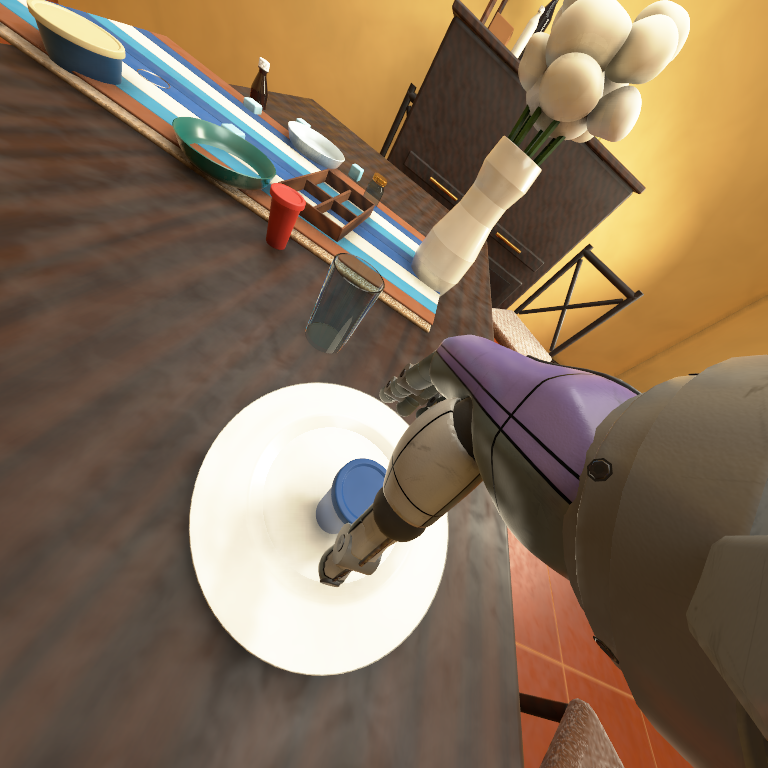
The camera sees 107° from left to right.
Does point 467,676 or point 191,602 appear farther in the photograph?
point 467,676

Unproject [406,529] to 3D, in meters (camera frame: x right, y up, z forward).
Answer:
(0.008, -0.052, 0.100)

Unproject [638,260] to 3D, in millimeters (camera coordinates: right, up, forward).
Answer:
(2027, 984, 2235)

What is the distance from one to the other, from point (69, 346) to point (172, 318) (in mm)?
86

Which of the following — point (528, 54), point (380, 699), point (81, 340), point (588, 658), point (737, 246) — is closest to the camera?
point (380, 699)

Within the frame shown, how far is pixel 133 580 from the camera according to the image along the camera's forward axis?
19.0 centimetres

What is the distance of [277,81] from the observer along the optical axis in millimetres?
2062

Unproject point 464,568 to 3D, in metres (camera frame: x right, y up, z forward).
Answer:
(0.092, -0.211, 0.321)

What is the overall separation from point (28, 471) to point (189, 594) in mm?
139

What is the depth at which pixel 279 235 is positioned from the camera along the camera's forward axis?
1.497ft

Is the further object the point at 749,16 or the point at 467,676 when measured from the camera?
the point at 749,16

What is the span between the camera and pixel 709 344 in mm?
2337

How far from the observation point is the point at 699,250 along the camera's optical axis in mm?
2104

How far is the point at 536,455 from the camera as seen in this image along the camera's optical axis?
2.31 inches

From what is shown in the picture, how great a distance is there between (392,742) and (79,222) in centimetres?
58.2

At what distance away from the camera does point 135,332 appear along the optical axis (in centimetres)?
28.2

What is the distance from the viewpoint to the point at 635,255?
2.219 m

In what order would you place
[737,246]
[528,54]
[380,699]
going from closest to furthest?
[380,699]
[528,54]
[737,246]

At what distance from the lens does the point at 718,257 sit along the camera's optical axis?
6.903 feet

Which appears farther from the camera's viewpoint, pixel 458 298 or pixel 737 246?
pixel 737 246

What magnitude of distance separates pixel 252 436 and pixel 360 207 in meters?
0.688

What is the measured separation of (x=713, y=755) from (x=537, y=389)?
5.4 centimetres

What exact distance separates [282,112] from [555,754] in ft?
5.800
